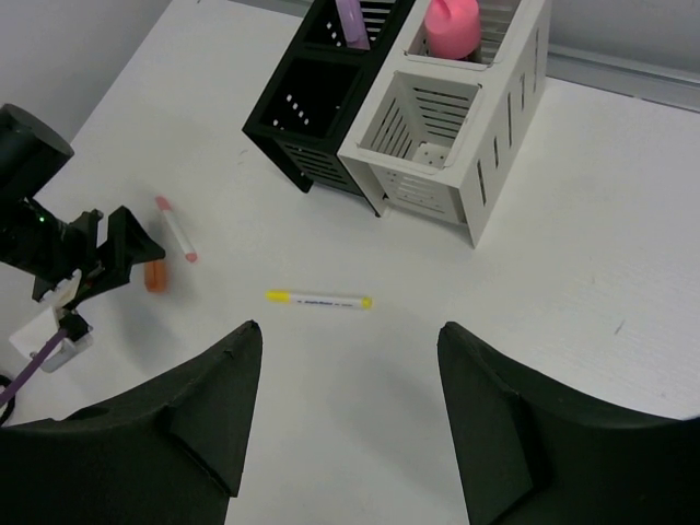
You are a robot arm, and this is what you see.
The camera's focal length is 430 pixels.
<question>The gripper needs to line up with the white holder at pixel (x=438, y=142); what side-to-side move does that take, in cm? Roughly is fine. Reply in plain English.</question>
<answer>The side offset from the fingertips to the white holder at pixel (x=438, y=142) works out to 9cm to the right.</answer>
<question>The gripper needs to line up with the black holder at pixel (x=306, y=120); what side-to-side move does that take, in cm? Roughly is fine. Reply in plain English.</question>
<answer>The side offset from the fingertips to the black holder at pixel (x=306, y=120) works out to 5cm to the left.</answer>
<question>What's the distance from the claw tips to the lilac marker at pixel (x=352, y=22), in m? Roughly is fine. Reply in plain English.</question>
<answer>The distance from the fingertips to the lilac marker at pixel (x=352, y=22) is 0.38m.</answer>
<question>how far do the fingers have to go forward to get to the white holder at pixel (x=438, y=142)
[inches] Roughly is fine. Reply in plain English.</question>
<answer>The fingertips would come level with the white holder at pixel (x=438, y=142) after a forward move of 12in.</answer>
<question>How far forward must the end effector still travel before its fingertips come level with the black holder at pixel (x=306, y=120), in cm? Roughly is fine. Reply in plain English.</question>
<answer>Along the gripper's pointing direction, the black holder at pixel (x=306, y=120) lies ahead of the fingertips by 33cm.</answer>
